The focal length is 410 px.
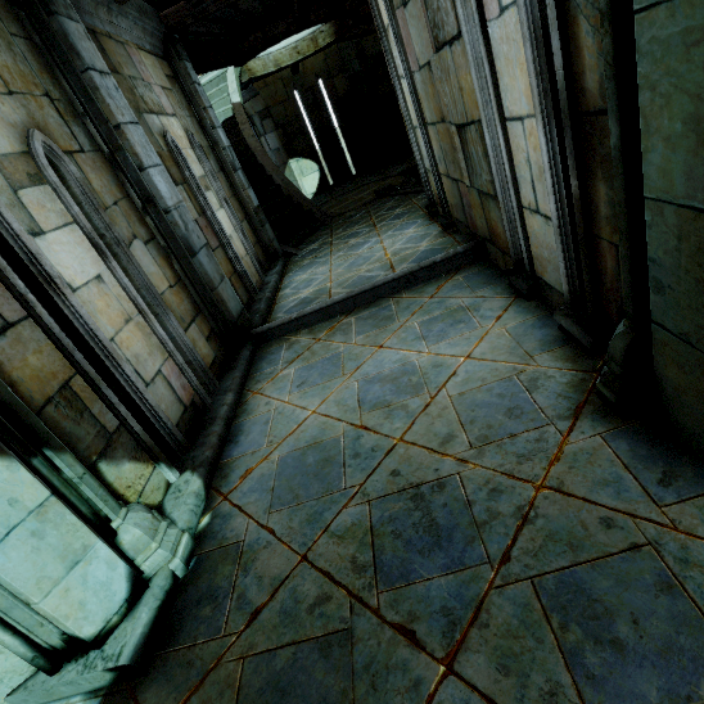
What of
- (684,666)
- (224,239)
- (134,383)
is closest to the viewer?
(684,666)

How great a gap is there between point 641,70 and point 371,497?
2.30 meters

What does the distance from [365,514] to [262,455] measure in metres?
1.16

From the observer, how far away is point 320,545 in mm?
2327

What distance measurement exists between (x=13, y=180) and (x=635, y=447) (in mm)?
4048

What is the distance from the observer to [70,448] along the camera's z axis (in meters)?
2.41

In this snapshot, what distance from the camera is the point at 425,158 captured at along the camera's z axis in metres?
6.18

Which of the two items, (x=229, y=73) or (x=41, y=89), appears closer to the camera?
(x=41, y=89)

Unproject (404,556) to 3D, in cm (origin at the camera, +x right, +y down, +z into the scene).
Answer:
(26, 102, 208)

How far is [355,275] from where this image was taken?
6.03 m

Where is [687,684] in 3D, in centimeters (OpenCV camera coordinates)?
(108, 107, 134)

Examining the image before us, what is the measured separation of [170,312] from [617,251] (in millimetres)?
3561

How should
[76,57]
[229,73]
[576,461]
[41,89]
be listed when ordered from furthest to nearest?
1. [229,73]
2. [76,57]
3. [41,89]
4. [576,461]

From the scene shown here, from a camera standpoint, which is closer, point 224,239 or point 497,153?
point 497,153

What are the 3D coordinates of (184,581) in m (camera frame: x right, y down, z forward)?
(-1.00, 1.37, 2.49)

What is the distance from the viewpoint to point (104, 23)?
15.6 feet

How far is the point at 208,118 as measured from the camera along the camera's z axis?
23.1 ft

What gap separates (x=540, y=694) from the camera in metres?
1.46

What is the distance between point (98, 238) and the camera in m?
3.24

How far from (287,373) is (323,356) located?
1.34 feet

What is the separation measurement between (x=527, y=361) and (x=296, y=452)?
1.82 metres

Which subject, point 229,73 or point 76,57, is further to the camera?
point 229,73

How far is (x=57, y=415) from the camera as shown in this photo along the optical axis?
2405mm
